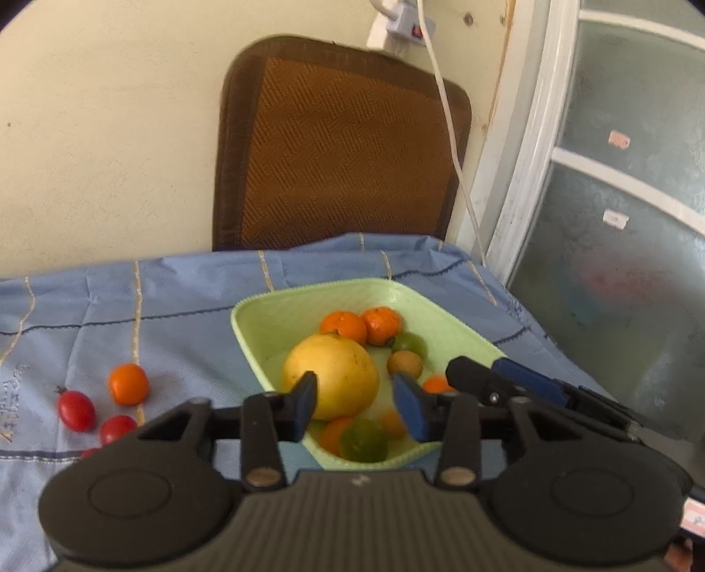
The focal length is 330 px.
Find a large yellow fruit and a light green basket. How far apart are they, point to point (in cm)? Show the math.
Large yellow fruit: pixel (348, 376), depth ≈ 19.5 cm
Light green basket: pixel (270, 322), depth ≈ 26.8 cm
Difference in the image plane ≈ 7.4 cm
Depth difference = 26.8 - 19.5 = 7.3 cm
Straight-line distance = √(difference in the image plane² + depth difference²) = √(7.4² + 7.3²) = 10.4 cm
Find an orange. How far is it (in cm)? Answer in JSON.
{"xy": [128, 384], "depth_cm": 18.4}
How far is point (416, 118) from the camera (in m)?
0.41
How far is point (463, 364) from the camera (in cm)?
17.6
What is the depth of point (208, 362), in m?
0.25
